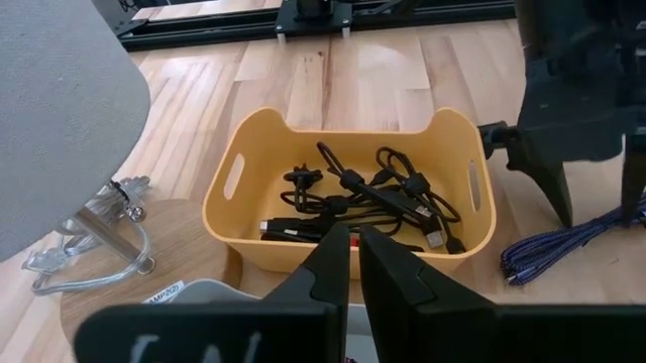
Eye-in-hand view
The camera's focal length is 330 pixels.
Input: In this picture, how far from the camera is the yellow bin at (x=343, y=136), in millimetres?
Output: It's 318 millimetres away.
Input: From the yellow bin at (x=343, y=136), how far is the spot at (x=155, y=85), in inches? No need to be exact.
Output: About 14 inches, straight-line.
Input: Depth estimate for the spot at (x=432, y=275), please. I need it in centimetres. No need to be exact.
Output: Roughly 7 centimetres from the viewpoint.
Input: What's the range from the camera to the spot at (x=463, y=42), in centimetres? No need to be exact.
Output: Close to 48 centimetres.
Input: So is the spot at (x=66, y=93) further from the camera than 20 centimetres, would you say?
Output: no
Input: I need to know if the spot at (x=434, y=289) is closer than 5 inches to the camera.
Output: yes
